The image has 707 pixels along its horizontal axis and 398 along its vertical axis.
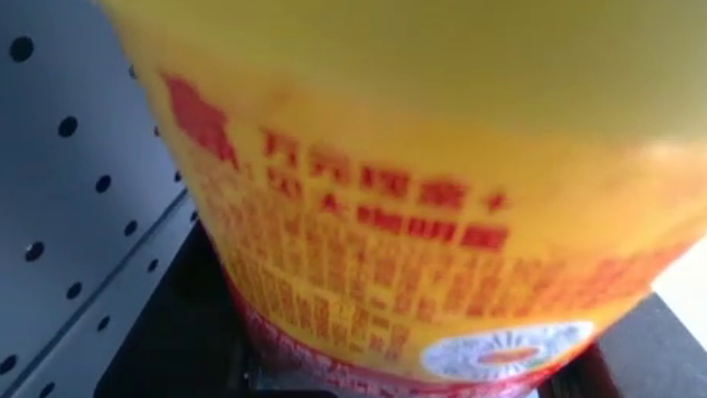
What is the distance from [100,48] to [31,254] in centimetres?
5.5

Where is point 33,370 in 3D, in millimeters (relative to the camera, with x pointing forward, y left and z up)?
(148, 92, -50)

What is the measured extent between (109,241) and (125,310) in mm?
36

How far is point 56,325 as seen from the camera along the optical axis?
0.486 ft

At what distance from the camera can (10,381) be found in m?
0.141

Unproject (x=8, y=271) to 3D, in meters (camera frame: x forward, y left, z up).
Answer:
(0.125, 0.085, -0.018)

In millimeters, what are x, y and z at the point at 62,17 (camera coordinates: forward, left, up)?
(108, 63, 40)

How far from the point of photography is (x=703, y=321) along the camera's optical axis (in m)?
0.234

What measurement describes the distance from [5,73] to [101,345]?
0.105 m

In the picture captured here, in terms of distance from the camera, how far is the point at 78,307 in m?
0.154

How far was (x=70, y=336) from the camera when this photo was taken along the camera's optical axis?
15.6 cm

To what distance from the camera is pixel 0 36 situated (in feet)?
0.320

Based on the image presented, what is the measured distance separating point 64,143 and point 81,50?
23mm

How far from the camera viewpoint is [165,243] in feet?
0.597

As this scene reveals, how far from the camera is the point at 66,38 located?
11.1cm

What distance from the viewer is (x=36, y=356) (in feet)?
0.481
